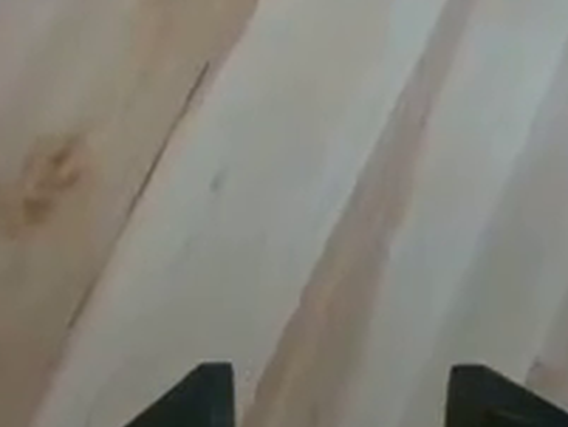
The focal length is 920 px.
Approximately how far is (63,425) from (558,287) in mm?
152

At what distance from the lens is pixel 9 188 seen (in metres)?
0.147

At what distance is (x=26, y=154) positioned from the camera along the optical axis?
0.485ft

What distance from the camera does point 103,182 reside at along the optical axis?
0.158m

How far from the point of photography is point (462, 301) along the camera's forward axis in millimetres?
229

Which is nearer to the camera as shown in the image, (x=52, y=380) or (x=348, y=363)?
(x=52, y=380)

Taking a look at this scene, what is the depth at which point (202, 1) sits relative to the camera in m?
0.165

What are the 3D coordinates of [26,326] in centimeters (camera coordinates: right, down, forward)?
(-4.3, 1.9, 15.2)

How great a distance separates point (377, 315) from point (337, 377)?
17 millimetres

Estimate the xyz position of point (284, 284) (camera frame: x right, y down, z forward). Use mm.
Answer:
(0, 15, 189)

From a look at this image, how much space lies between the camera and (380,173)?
7.96 inches

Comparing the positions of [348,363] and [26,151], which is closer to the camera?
[26,151]

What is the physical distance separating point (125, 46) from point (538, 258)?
0.138 meters

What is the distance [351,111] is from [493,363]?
8.8 cm

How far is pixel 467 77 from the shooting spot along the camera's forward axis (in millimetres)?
217

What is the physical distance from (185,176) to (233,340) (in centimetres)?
3.6

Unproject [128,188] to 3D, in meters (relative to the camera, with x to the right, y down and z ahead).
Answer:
(-0.028, -0.004, 0.161)

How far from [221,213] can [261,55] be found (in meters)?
0.031

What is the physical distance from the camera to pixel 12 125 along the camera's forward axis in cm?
14.5

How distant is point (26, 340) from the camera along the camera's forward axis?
0.153 m
